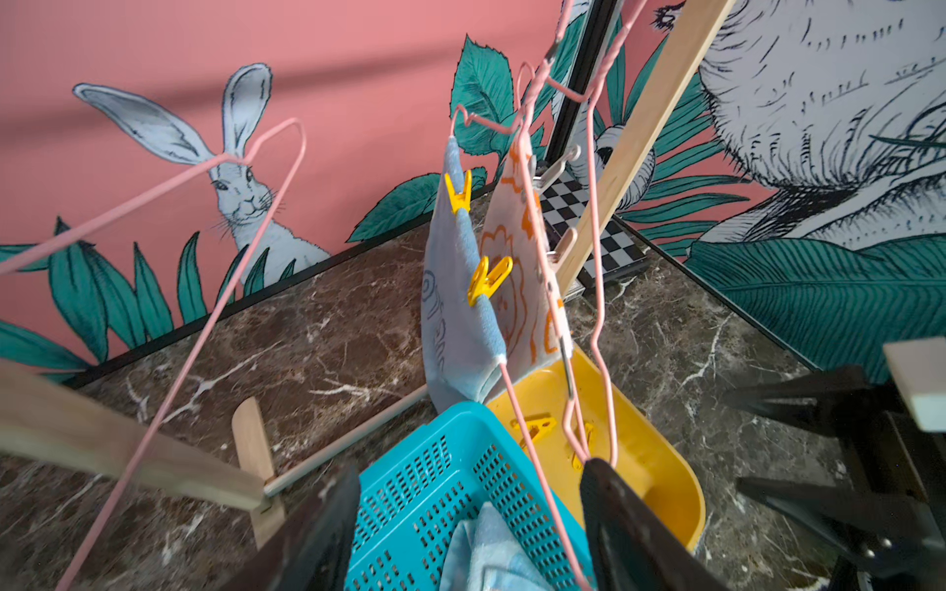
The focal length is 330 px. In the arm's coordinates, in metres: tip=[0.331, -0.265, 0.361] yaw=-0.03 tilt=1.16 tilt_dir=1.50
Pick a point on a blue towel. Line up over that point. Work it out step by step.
Blue towel: at (461, 339)
Going straight down, the gripper lands at: (432, 549)
Offset right in the picture ≈ 0.013 m
Offset up in the picture ≈ 0.137 m
Picture right, in the arm's axes = (cos(yaw), sin(yaw)) = (cos(-0.03), sin(-0.03)) = (1.000, -0.030)
Picture up, in the arm's axes = (-sin(yaw), cos(yaw)) = (0.030, 1.000)
Move = offset right × picture right + offset up × picture up = 0.013 × (1.000, -0.030) + 0.137 × (0.030, 1.000) = (0.017, 0.137) m
Target = tip + move = (0.331, -0.265) + (0.017, 0.137) = (0.348, -0.128) m
Distance to move = √(0.017² + 0.137²) = 0.138 m
Lined up before moving (within 0.02 m)? 0.138 ≥ 0.02, so no
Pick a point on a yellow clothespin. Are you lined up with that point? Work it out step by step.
Yellow clothespin: at (484, 284)
Going straight down, the gripper lands at: (432, 549)
Offset right in the picture ≈ 0.026 m
Offset up in the picture ≈ 0.148 m
Picture right, in the arm's axes = (cos(yaw), sin(yaw)) = (cos(-0.03), sin(-0.03)) = (1.000, -0.030)
Picture up, in the arm's axes = (-sin(yaw), cos(yaw)) = (0.030, 1.000)
Move = offset right × picture right + offset up × picture up = 0.026 × (1.000, -0.030) + 0.148 × (0.030, 1.000) = (0.030, 0.147) m
Target = tip + move = (0.331, -0.265) + (0.030, 0.147) = (0.361, -0.118) m
Distance to move = √(0.030² + 0.147²) = 0.150 m
Lined up (within 0.02 m)? 0.150 ≥ 0.02, so no
